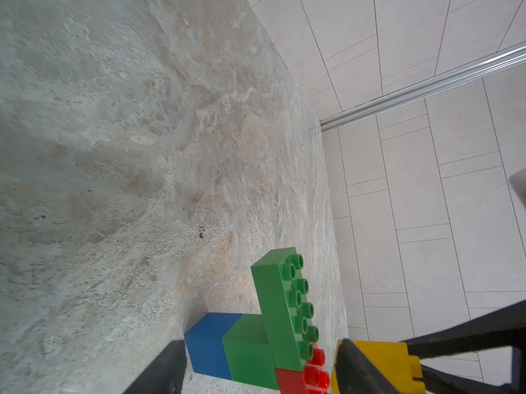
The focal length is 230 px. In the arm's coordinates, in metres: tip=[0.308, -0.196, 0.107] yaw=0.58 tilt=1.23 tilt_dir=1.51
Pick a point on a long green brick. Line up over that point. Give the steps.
Long green brick: at (280, 284)
Spot straight below the gripper: (126, 338)
Error right in the picture ≈ 0.026 m
Error up in the picture ≈ 0.027 m
Picture right, in the arm's axes = (cos(yaw), sin(yaw)) = (cos(0.58), sin(0.58)) = (0.836, 0.548)
Picture up, in the arm's axes = (-sin(yaw), cos(yaw)) = (-0.548, 0.836)
Move = error right × picture right + error up × picture up = 0.026 × (0.836, 0.548) + 0.027 × (-0.548, 0.836) = (0.007, 0.037) m
Goal = tip + move = (0.308, -0.196) + (0.007, 0.037) = (0.315, -0.159) m
Distance to move = √(0.007² + 0.037²) = 0.038 m
Already lined up (within 0.02 m)? 0.038 ≥ 0.02, so no
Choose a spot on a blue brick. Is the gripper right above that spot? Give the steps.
Blue brick: at (205, 336)
Spot straight below the gripper: (126, 338)
Error right in the picture ≈ 0.047 m
Error up in the picture ≈ 0.000 m
Picture right, in the arm's axes = (cos(yaw), sin(yaw)) = (cos(0.58), sin(0.58)) = (0.836, 0.548)
Picture up, in the arm's axes = (-sin(yaw), cos(yaw)) = (-0.548, 0.836)
Move = error right × picture right + error up × picture up = 0.047 × (0.836, 0.548) + 0.000 × (-0.548, 0.836) = (0.039, 0.026) m
Goal = tip + move = (0.308, -0.196) + (0.039, 0.026) = (0.347, -0.170) m
Distance to move = √(0.039² + 0.026²) = 0.047 m
Lined up (within 0.02 m)? 0.047 ≥ 0.02, so no
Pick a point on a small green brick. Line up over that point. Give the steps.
Small green brick: at (246, 346)
Spot straight below the gripper: (126, 338)
Error right in the picture ≈ 0.046 m
Error up in the picture ≈ -0.004 m
Picture right, in the arm's axes = (cos(yaw), sin(yaw)) = (cos(0.58), sin(0.58)) = (0.836, 0.548)
Picture up, in the arm's axes = (-sin(yaw), cos(yaw)) = (-0.548, 0.836)
Move = error right × picture right + error up × picture up = 0.046 × (0.836, 0.548) + (-0.004) × (-0.548, 0.836) = (0.041, 0.022) m
Goal = tip + move = (0.308, -0.196) + (0.041, 0.022) = (0.349, -0.174) m
Distance to move = √(0.041² + 0.022²) = 0.047 m
Already lined up (within 0.02 m)? 0.047 ≥ 0.02, so no
